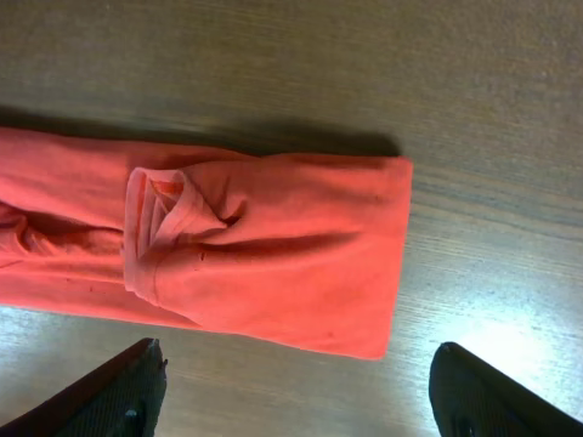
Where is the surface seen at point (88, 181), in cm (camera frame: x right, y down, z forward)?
(-13.8, -2.5, 26.9)

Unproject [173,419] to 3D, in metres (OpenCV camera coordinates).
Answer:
(-0.102, 0.174, 0.340)

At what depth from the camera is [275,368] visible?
0.318 meters

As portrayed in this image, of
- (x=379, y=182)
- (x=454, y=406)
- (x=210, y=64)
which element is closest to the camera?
(x=454, y=406)

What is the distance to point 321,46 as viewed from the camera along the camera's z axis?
25.6 cm

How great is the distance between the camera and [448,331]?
29.7cm

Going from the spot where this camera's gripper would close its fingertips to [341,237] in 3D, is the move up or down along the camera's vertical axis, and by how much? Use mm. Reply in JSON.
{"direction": "up", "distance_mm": 23}

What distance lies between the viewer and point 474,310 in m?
0.291

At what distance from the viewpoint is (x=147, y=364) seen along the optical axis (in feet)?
0.282

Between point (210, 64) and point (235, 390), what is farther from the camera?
point (235, 390)

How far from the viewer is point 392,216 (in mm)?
248

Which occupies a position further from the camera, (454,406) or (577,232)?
(577,232)

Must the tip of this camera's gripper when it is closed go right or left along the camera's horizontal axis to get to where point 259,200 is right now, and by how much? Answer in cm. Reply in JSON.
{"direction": "left", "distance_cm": 2.1}

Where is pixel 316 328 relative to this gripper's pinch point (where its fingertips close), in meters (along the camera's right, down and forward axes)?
(0.017, 0.045, 0.191)

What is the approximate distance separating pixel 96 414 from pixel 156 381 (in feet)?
0.091

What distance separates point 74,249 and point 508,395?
11.53 inches

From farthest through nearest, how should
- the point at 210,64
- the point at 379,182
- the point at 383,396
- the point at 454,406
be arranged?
the point at 383,396 → the point at 210,64 → the point at 379,182 → the point at 454,406

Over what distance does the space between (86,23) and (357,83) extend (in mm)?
188

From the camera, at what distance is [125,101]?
10.89 inches

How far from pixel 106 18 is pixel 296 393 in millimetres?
312

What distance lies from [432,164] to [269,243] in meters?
0.124

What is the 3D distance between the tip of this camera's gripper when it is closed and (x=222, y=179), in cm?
16.9

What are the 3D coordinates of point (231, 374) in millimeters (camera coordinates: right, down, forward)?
(-49, 128, 323)

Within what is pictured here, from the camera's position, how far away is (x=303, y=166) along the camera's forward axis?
0.799 feet

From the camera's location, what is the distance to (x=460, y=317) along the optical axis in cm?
29.3

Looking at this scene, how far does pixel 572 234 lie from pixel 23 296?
0.412 meters

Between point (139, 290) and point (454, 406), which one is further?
point (139, 290)
